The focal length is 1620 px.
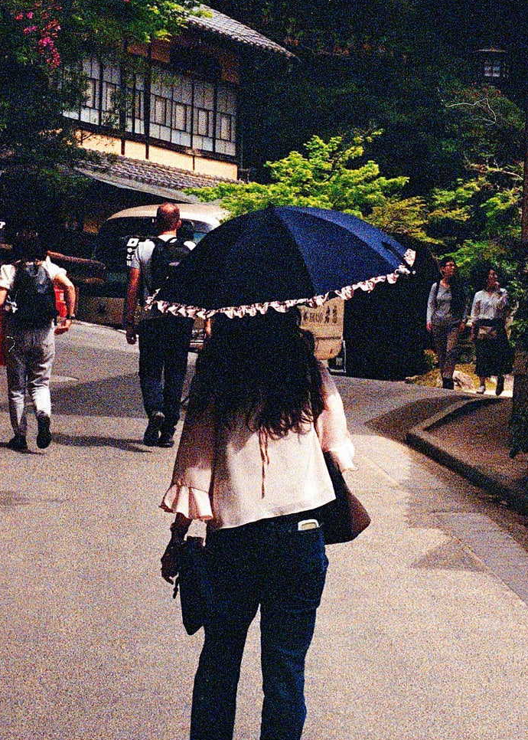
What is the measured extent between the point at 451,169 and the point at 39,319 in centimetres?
2469

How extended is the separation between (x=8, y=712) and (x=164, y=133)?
1394 inches

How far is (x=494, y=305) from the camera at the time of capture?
84.1 ft

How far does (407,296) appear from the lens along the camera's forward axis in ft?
109

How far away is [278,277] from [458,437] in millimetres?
12894

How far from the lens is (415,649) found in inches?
353

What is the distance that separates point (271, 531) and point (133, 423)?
11.5 m

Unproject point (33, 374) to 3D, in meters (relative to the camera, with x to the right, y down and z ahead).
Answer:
(-2.12, 0.04, 14.89)

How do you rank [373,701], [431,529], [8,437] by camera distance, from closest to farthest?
[373,701], [431,529], [8,437]

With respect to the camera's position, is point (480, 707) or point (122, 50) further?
point (122, 50)

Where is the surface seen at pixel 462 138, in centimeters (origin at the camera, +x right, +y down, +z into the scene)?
(452, -527, 3678)

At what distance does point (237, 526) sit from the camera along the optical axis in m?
5.89

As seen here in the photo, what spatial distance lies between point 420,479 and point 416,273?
17.4 metres

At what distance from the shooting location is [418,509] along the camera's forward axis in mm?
13623

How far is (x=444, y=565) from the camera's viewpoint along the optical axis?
11328mm

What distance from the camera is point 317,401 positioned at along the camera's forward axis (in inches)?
239

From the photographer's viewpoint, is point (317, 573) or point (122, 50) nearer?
point (317, 573)

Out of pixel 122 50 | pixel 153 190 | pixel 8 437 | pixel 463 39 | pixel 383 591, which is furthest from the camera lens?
pixel 153 190

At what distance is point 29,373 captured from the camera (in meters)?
14.9

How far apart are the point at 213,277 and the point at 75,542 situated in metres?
5.76

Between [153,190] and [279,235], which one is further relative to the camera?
[153,190]

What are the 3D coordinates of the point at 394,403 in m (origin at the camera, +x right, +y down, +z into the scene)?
(1.80, 0.46, 22.31)

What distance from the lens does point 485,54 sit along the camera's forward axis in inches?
1066
